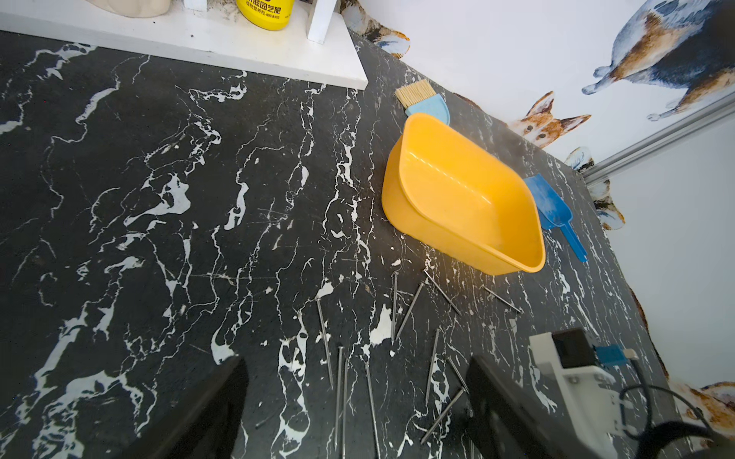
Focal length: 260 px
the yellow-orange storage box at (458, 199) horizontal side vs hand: right
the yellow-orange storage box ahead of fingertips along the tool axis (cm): 32.3
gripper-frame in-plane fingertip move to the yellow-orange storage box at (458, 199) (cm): 15.9 to the right; 6.5 down
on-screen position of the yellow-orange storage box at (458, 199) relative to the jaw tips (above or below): above
